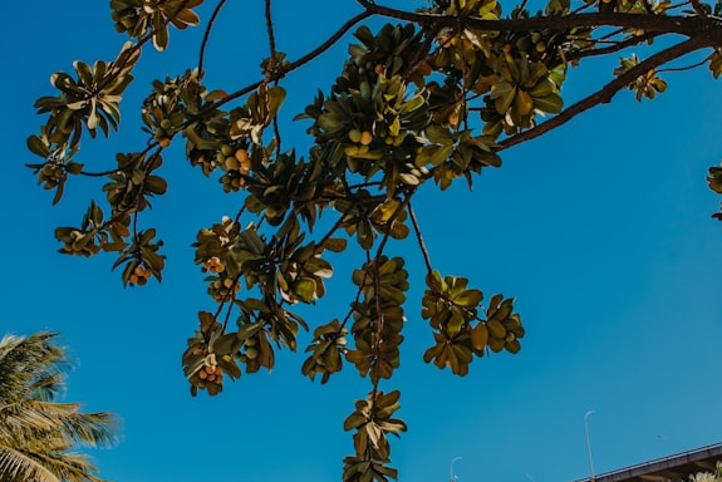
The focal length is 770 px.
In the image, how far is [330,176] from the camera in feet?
5.66

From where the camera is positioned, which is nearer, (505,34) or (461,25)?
(461,25)

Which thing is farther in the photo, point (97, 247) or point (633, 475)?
point (633, 475)

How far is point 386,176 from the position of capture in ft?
5.50

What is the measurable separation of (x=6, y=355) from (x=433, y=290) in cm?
1340

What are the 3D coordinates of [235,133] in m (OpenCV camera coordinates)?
(-0.31, -0.27, 1.90)

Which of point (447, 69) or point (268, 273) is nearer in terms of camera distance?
point (268, 273)

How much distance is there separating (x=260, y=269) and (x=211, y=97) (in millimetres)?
557

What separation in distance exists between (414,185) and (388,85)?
22 centimetres

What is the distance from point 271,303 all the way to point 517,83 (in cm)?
72

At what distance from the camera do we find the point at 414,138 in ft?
5.42

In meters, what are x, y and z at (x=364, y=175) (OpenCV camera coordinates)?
(0.01, -0.15, 1.74)

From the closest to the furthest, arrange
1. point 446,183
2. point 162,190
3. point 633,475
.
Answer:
point 446,183 → point 162,190 → point 633,475

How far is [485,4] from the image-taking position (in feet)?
6.68

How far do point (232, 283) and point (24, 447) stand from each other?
12.6 meters

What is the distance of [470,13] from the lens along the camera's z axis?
1.87 metres

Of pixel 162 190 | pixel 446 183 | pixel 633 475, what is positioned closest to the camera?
pixel 446 183

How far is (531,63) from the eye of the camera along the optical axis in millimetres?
1744

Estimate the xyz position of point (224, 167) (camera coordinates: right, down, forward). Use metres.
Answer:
(-0.33, -0.18, 1.88)

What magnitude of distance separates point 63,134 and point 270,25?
22.4 inches

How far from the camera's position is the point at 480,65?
6.07 ft

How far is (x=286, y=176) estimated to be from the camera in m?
1.68

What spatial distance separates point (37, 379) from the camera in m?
14.0
